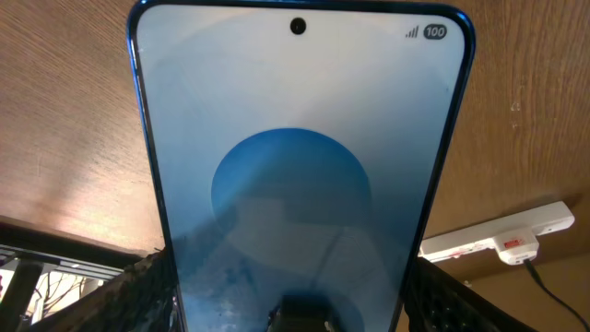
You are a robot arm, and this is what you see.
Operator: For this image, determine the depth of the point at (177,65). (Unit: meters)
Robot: 0.067
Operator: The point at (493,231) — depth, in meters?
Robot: 0.438
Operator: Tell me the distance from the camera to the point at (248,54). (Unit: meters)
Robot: 0.066
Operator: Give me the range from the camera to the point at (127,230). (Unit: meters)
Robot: 0.360
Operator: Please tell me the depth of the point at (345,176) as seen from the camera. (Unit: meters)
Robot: 0.077
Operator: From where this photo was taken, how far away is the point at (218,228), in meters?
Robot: 0.084
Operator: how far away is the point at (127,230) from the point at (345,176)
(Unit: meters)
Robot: 0.364
